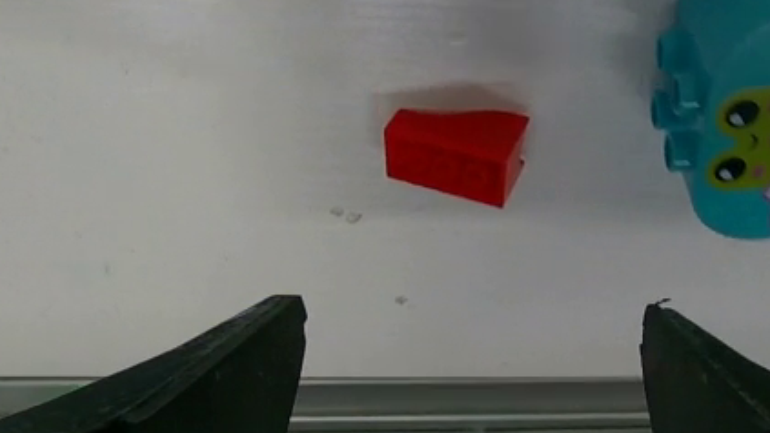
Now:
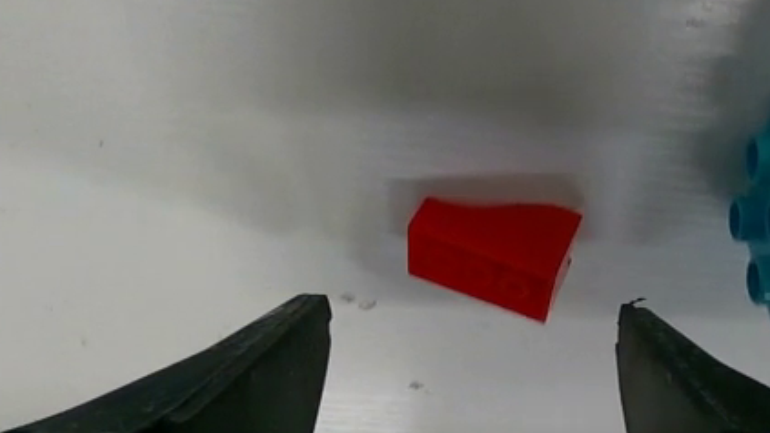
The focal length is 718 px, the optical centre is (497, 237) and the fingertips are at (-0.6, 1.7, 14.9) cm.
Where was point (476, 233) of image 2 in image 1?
[441, 132]
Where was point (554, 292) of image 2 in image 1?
[508, 176]
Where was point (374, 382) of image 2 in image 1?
[361, 301]
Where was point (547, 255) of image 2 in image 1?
[501, 144]
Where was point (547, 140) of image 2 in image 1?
[494, 50]
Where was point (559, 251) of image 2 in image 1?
[511, 141]
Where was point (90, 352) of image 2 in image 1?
[114, 279]
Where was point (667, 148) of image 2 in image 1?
[592, 51]
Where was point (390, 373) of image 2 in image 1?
[377, 289]
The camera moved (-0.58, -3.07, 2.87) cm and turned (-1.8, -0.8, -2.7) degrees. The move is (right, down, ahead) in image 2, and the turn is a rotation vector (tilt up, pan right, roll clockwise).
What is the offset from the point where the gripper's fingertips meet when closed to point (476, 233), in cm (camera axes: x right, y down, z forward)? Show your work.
Match in image 1: (441, 132)
Lens distortion: small
With the camera's turn undone = (441, 132) rotated by (1.8, 0.8, 2.7) degrees = (456, 107)
Shift in y = 107 - 233 = -126 px
Pixels from centre = 107 - 237 = -130 px
Depth = (focal length · move down - pixels from centre · move ahead) / shift = (718 · (-3.07) - (-130) · 2.87) / (-126) = (-2204.26 - (-373.1)) / (-126) = -1831.16 / (-126) = 14.5 cm
Right of the camera = (x - centre x) · depth / focal length = (476 - 497) · 14.5 / 718 = -0.4 cm
Down from the camera = (y - centre y) · depth / focal length = (233 - 237) · 14.5 / 718 = -0.1 cm
From the fingertips = (right, down, depth) - fingertips = (-0.4, -0.1, 14.5) - (-0.6, 1.7, 14.9) = (0.2, -1.8, -0.4) cm
Is that point where the fingertips would close? maybe
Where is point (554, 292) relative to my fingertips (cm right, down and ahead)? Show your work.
Match in image 1: (508, 176)
Lens distortion: small
With the camera's turn undone = (508, 176) rotated by (1.8, 0.8, 2.7) degrees = (521, 154)
Shift in y = 154 - 292 = -138 px
Pixels from centre = 154 - 237 = -83 px
Depth = (focal length · move down - pixels from centre · move ahead) / shift = (718 · (-3.07) - (-83) · 2.87) / (-138) = (-2204.26 - (-238.21)) / (-138) = -1966.05 / (-138) = 14.2 cm
Right of the camera = (x - centre x) · depth / focal length = (554 - 497) · 14.2 / 718 = 1.1 cm
Down from the camera = (y - centre y) · depth / focal length = (292 - 237) · 14.2 / 718 = 1.1 cm
From the fingertips = (right, down, depth) - fingertips = (1.1, 1.1, 14.2) - (-0.6, 1.7, 14.9) = (1.7, -0.6, -0.7) cm
Is that point where the fingertips would close? yes
